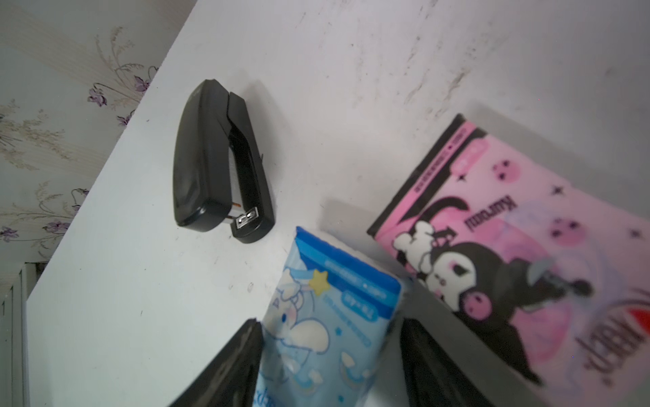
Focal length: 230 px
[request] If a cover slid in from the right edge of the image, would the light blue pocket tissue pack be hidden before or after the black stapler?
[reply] before
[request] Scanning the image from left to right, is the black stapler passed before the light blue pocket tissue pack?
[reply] yes
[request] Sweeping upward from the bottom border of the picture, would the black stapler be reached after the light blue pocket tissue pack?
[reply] yes
